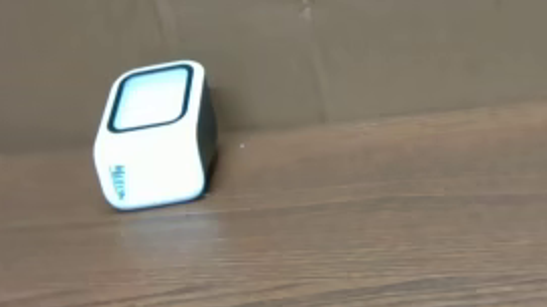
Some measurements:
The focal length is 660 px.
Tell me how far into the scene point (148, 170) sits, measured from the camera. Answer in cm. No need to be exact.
56
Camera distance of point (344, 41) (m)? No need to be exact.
0.62
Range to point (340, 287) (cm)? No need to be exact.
42
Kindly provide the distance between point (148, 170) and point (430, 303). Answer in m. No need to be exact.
0.28
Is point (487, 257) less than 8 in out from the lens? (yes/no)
No.
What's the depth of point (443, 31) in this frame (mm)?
593
